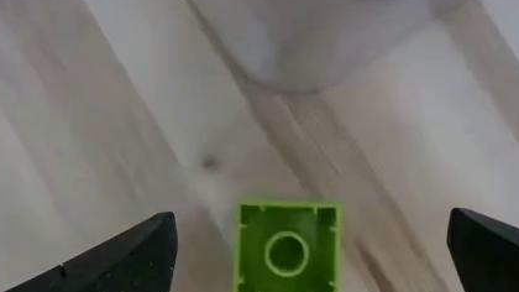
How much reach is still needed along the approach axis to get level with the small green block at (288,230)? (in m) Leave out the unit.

0.012

